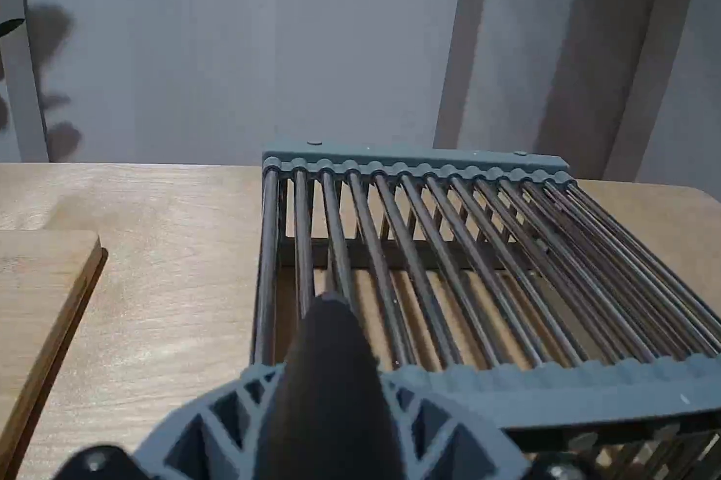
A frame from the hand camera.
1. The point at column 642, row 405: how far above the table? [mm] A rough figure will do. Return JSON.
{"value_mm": 98}
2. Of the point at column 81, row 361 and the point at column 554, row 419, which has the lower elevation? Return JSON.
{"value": "point at column 81, row 361"}
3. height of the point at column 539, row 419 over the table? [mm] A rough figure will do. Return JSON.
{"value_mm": 97}
